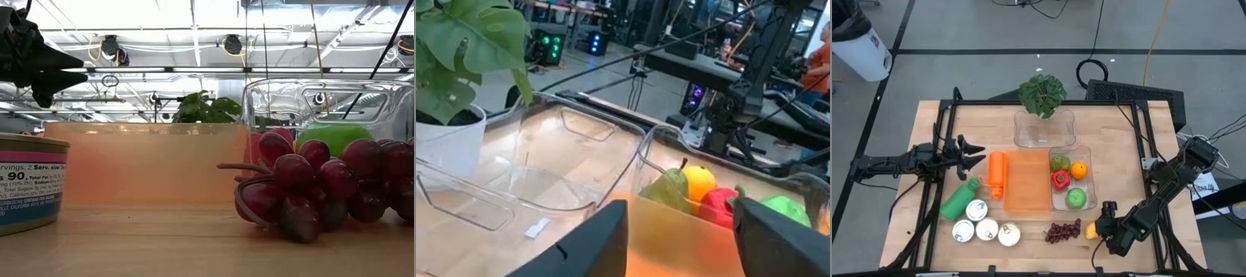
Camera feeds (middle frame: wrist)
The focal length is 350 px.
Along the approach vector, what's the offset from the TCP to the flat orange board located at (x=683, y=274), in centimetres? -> 21.2 cm in the pointing direction.
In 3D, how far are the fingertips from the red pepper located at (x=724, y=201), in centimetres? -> Roughly 29.9 cm.
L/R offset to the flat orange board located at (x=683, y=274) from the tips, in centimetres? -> Approximately 2.9 cm to the right.
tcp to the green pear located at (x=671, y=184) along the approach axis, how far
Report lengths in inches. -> Something like 9.8 in.
